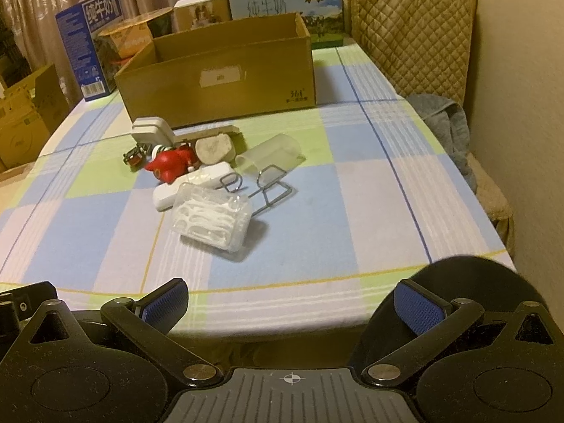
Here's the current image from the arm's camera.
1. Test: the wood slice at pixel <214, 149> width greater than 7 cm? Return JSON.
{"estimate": false}
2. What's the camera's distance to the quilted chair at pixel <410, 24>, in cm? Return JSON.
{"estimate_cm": 76.5}
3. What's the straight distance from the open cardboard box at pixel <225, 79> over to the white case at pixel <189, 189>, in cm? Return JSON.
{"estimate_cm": 23.4}
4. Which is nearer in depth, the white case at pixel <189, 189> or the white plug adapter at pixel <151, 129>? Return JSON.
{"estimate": "white case"}
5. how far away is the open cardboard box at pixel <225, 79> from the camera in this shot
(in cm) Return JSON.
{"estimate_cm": 47.0}
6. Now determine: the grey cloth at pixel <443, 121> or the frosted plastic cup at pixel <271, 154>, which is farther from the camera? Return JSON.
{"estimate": "grey cloth"}
